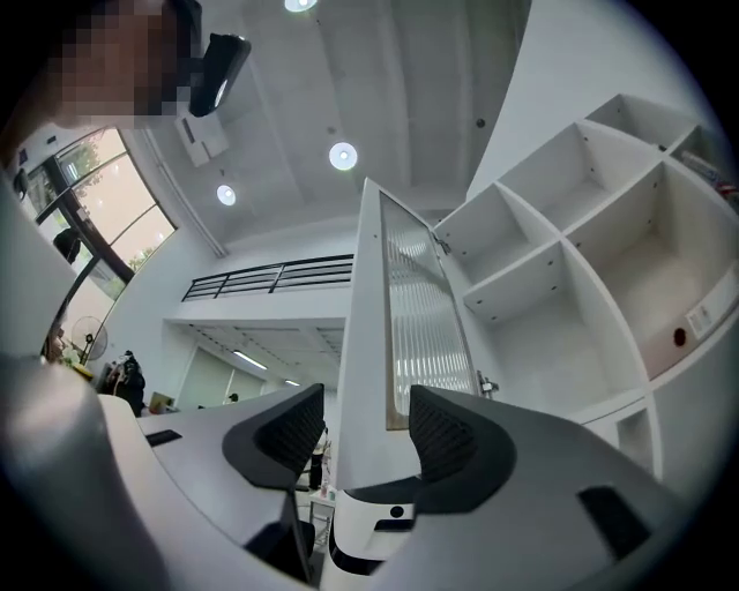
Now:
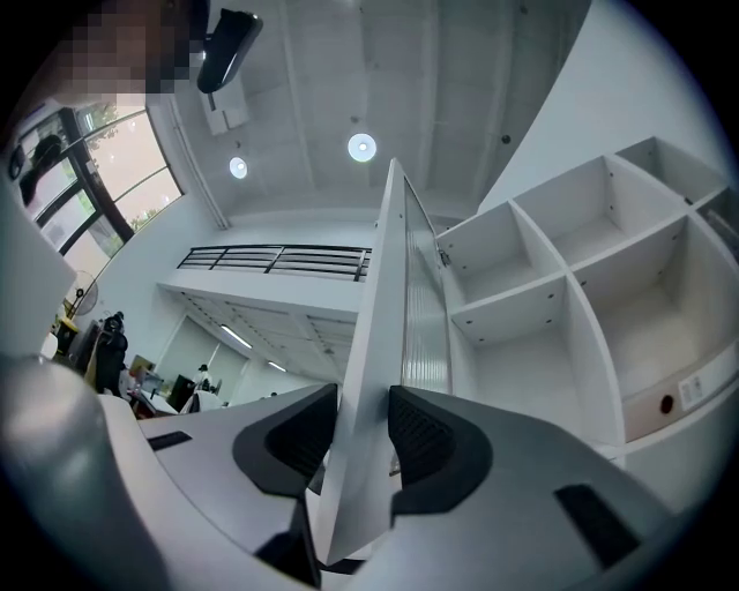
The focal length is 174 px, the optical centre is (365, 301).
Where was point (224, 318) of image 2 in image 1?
[235, 343]
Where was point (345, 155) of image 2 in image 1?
[328, 166]
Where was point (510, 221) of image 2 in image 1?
[499, 201]
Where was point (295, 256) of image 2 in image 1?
[296, 272]
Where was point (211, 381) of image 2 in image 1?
hidden
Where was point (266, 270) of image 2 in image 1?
[270, 290]
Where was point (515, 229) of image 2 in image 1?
[505, 208]
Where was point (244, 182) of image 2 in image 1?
[234, 209]
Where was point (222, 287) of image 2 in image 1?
[229, 314]
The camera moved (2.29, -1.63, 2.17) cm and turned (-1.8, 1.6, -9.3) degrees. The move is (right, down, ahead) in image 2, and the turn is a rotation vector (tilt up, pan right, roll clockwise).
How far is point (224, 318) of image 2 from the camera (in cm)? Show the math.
In image 1: (235, 343)
Lens distortion: too large to triangulate
Estimated depth: about 307.1 cm
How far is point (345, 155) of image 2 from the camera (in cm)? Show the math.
In image 1: (328, 166)
Lens distortion: too large to triangulate
Estimated depth: about 308.2 cm
